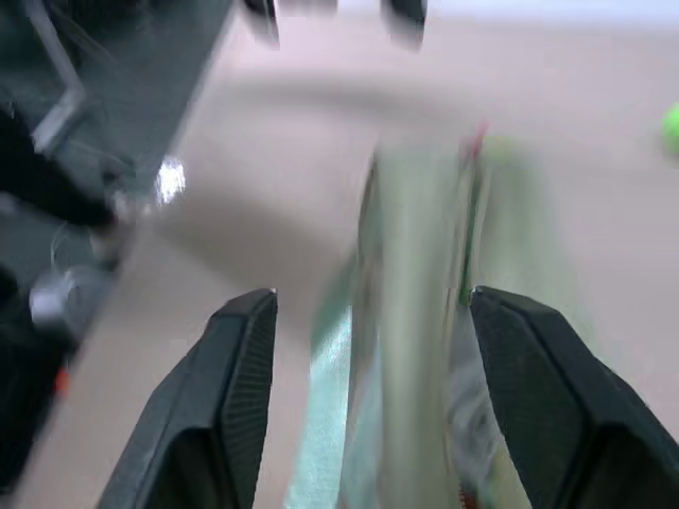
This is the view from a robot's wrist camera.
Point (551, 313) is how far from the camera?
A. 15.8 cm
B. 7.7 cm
B
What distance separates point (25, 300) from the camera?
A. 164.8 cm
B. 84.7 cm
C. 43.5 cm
C
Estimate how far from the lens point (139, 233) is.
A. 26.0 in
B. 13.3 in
B
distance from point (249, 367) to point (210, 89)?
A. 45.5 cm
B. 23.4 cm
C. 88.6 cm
A
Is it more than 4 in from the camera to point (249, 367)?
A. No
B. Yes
A
